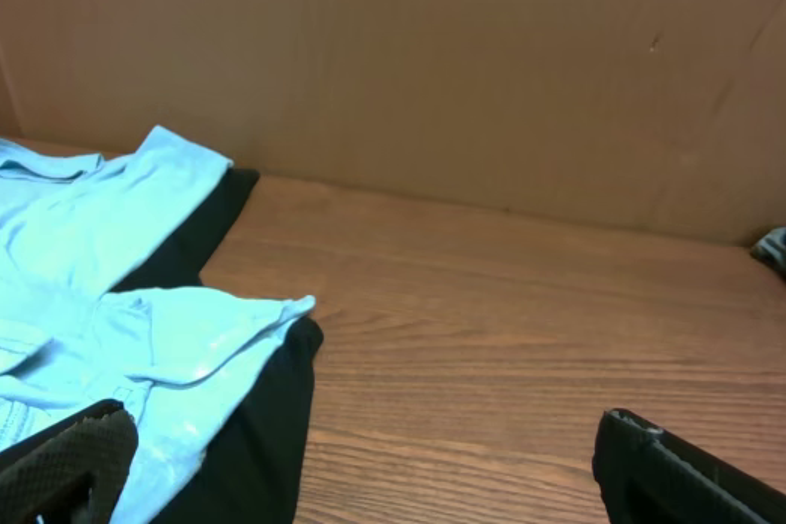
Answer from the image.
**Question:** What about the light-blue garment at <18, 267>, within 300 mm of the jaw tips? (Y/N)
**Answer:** N.

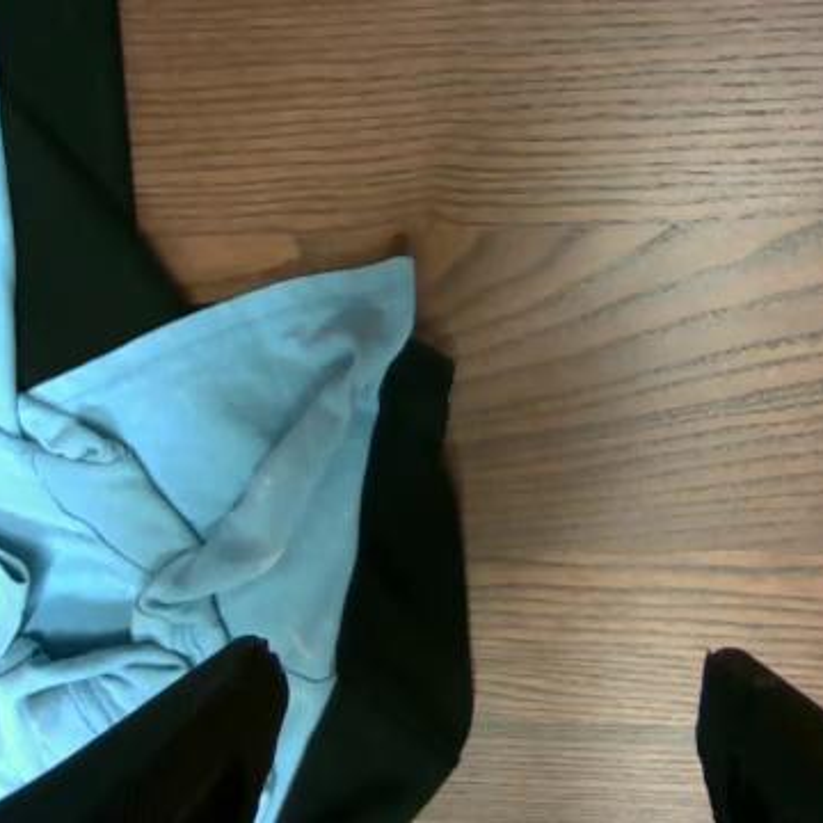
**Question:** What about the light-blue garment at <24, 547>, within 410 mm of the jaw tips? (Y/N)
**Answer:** Y.

